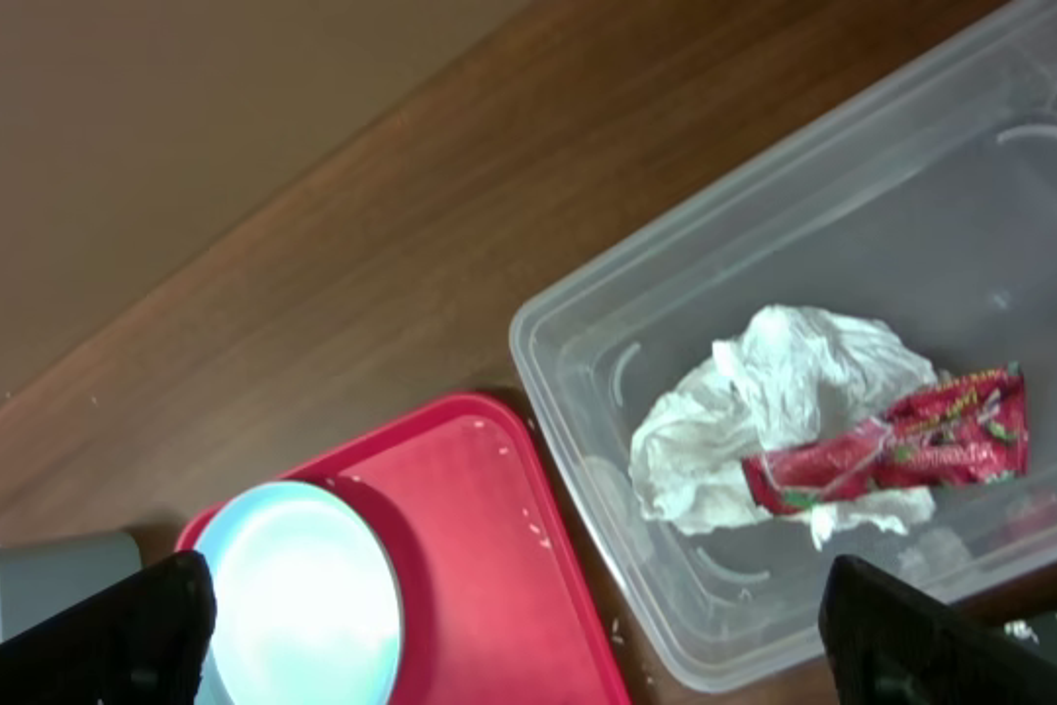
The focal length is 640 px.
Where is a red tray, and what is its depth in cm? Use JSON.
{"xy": [437, 476], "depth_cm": 41.6}
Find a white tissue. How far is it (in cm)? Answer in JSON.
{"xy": [817, 369], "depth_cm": 31.7}
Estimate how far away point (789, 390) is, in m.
0.317
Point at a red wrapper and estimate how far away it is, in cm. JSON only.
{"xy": [946, 439], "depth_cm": 29.2}
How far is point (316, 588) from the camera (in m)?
0.435
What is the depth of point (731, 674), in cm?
24.9
